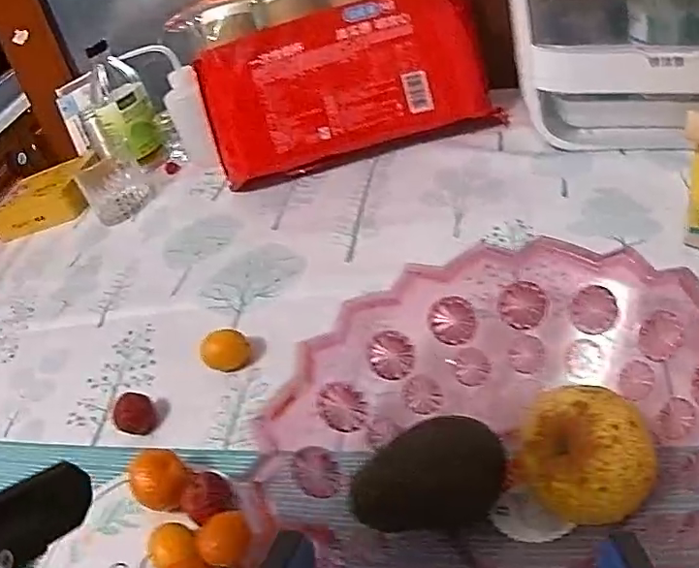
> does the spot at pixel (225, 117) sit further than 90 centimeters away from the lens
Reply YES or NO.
NO
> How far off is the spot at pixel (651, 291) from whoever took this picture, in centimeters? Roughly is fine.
It's about 30 centimeters away.
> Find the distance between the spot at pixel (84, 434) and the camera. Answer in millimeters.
The spot at pixel (84, 434) sits about 436 millimeters away.
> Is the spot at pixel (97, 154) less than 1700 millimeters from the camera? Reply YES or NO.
YES
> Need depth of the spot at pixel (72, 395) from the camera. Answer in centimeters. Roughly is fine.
48 centimeters, roughly.
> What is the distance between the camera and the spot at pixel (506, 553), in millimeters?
I'd estimate 270 millimeters.
